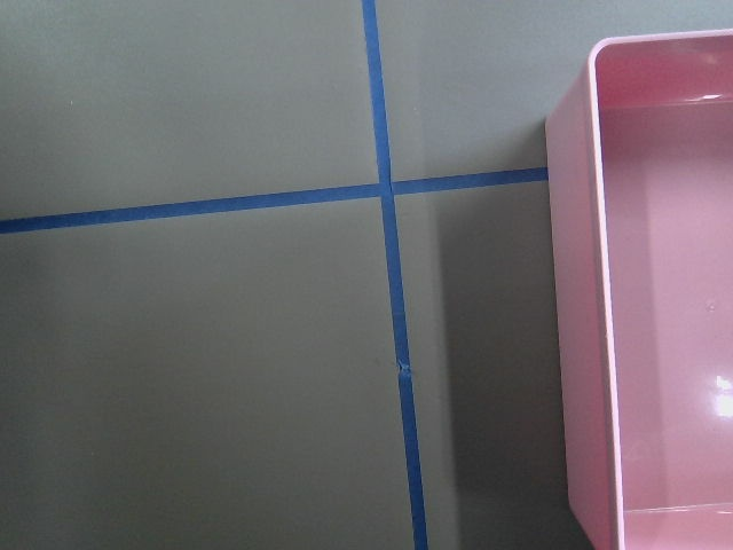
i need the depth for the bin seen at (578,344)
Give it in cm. 35.1 cm
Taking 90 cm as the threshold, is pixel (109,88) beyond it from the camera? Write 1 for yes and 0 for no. 0
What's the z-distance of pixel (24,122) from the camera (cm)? 40.2 cm
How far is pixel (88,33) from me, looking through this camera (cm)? 40.1 cm
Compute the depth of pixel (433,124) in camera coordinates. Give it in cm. 40.0 cm
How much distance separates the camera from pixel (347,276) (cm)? 40.1 cm
